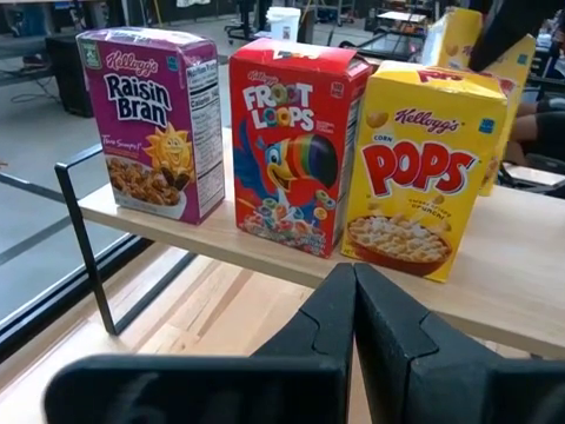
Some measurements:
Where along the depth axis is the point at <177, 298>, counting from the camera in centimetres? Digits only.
42.4

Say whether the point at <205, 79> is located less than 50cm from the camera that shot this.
yes

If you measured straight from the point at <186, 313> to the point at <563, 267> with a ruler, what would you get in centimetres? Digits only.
34.3

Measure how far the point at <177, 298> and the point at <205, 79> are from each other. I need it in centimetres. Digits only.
25.8

